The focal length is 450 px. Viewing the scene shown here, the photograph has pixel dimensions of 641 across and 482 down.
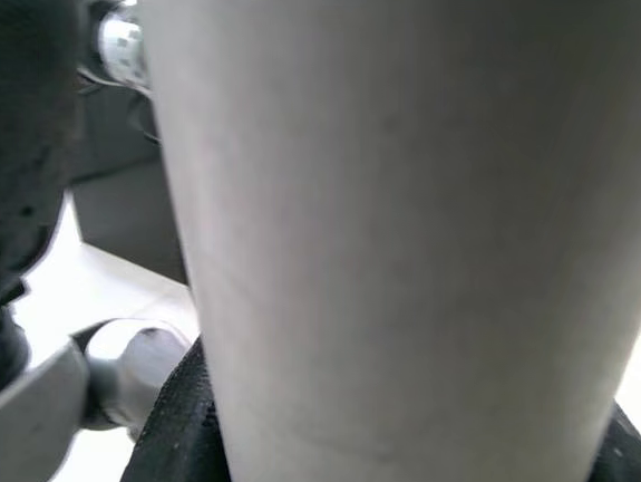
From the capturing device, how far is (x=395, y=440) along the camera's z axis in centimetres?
5.7

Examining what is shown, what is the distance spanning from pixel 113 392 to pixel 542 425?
31.1 cm

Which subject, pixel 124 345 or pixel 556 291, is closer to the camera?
pixel 556 291

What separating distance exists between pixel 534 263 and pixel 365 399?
25mm

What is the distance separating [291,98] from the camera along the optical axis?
0.147 feet

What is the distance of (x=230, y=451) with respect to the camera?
2.60 inches

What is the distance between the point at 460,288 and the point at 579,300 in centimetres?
1.4

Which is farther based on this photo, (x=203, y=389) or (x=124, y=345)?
(x=124, y=345)

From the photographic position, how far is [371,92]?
4.2cm

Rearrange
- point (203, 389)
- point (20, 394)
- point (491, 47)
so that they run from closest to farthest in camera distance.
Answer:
point (491, 47)
point (203, 389)
point (20, 394)

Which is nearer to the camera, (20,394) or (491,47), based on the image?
(491,47)

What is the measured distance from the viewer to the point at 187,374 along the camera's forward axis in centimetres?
6.9

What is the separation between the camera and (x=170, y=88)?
0.053 meters

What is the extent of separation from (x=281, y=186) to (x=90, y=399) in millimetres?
318

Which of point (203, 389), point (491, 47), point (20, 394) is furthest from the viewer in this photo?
point (20, 394)

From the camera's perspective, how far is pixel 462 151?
0.141 feet

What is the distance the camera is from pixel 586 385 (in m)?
0.057

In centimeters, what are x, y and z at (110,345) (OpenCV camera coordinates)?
(-14.9, 7.4, 32.1)

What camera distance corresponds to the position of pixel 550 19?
39 millimetres

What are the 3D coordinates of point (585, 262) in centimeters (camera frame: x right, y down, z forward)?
(2.9, 0.2, 4.8)

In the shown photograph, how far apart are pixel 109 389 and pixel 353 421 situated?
30.0cm

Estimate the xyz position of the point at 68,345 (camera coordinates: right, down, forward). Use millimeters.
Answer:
(-158, 65, 284)
